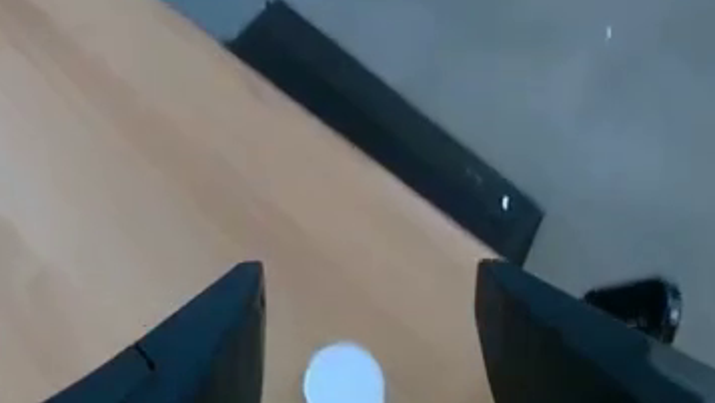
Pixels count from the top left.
### Say how the jaws should travel, in their own frame, to arrive at the white cap at 343,385. (Unit: cm) Round it. Return JSON. Use signs: + is left and down and forward.
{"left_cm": 0, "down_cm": 8, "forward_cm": 8}

